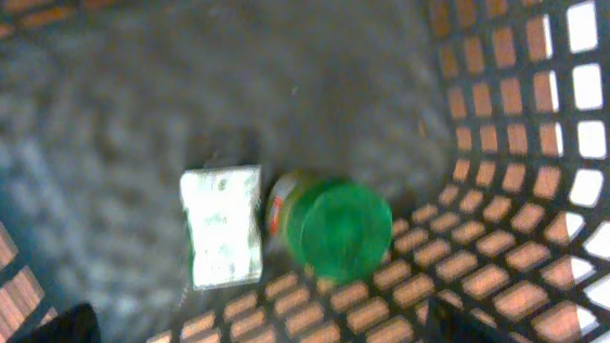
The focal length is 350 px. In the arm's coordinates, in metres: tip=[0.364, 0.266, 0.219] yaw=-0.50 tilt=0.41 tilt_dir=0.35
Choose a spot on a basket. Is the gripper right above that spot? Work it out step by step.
Basket: at (500, 248)
Where the gripper would land: (198, 207)
Error right in the picture ≈ 0.195 m
Error up in the picture ≈ -0.022 m
Picture right, in the arm's axes = (cos(yaw), sin(yaw)) = (cos(-0.50), sin(-0.50)) = (0.878, -0.479)
Picture up, in the arm's axes = (-sin(yaw), cos(yaw)) = (0.479, 0.878)
Move = error right × picture right + error up × picture up = 0.195 × (0.878, -0.479) + (-0.022) × (0.479, 0.878) = (0.161, -0.113) m
Goal = tip + move = (0.364, 0.266) + (0.161, -0.113) = (0.525, 0.153) m
Length of the move = √(0.161² + (-0.113)²) = 0.197 m
Lined up (within 0.02 m)? 0.197 ≥ 0.02, so no
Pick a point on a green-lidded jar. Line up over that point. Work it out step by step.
Green-lidded jar: at (326, 214)
Where the gripper would land: (198, 207)
Error right in the picture ≈ 0.073 m
Error up in the picture ≈ 0.004 m
Picture right, in the arm's axes = (cos(yaw), sin(yaw)) = (cos(-0.50), sin(-0.50)) = (0.878, -0.479)
Picture up, in the arm's axes = (-sin(yaw), cos(yaw)) = (0.479, 0.878)
Move = error right × picture right + error up × picture up = 0.073 × (0.878, -0.479) + 0.004 × (0.479, 0.878) = (0.066, -0.031) m
Goal = tip + move = (0.364, 0.266) + (0.066, -0.031) = (0.430, 0.235) m
Length of the move = √(0.066² + (-0.031)²) = 0.073 m
Lined up before the move (within 0.02 m)? 0.073 ≥ 0.02, so no
